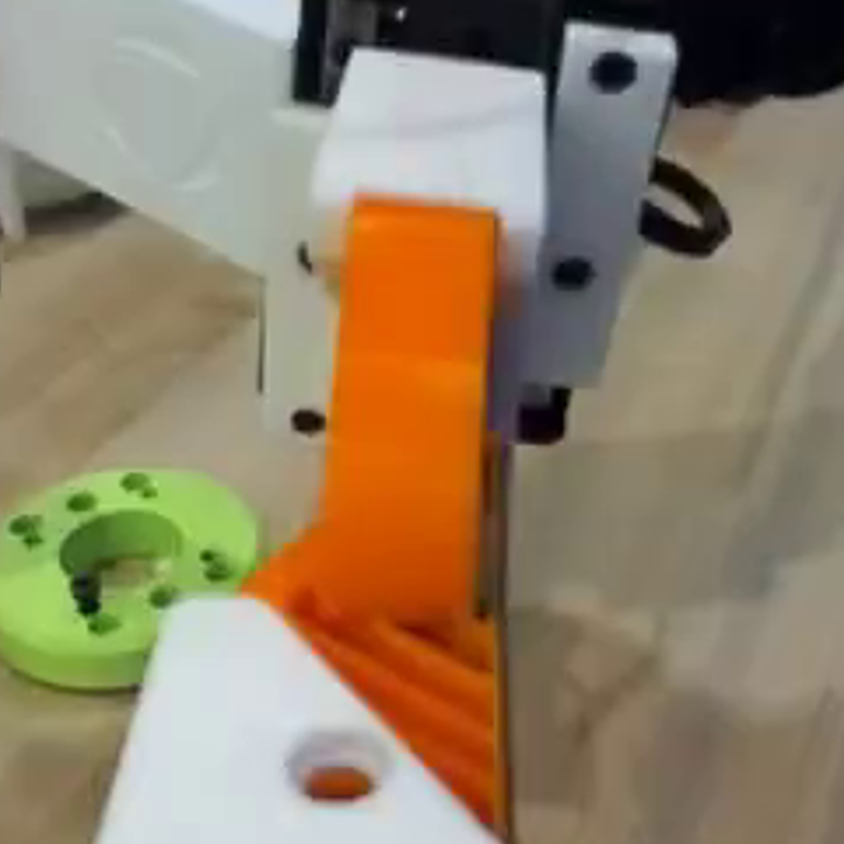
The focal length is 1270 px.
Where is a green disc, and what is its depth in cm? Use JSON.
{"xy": [117, 572], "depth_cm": 41.7}
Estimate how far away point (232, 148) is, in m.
0.248
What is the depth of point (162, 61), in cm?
24.8
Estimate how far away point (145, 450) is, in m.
0.478
